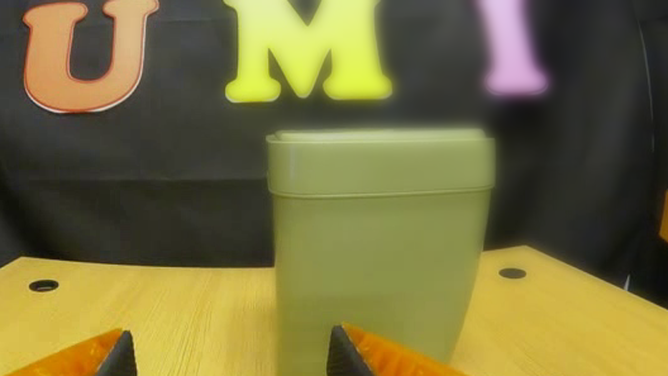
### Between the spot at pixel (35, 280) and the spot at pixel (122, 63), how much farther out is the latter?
Roughly 15.2 cm.

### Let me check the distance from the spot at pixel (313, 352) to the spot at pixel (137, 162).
Roughly 54.2 cm.

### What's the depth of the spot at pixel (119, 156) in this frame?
Roughly 66.6 cm.

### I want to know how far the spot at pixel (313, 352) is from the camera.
Roughly 31.6 cm.

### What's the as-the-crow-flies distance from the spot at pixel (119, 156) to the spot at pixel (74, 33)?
Roughly 30.9 cm.

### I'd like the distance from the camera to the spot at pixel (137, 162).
Roughly 67.6 cm.

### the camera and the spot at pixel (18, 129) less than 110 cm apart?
Yes.

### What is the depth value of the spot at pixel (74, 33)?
Roughly 62.1 cm.

